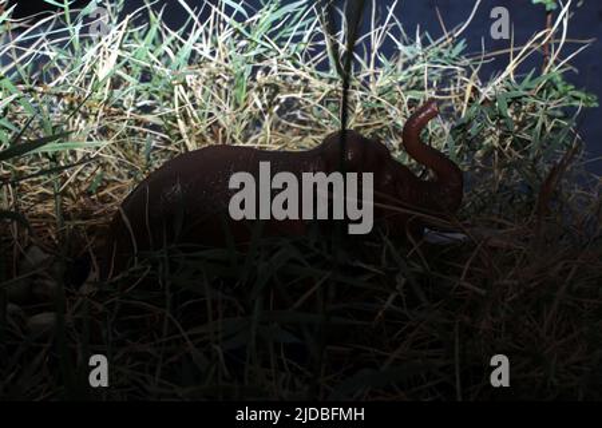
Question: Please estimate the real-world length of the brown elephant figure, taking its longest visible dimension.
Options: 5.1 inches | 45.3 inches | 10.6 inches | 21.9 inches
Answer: 10.6 inches

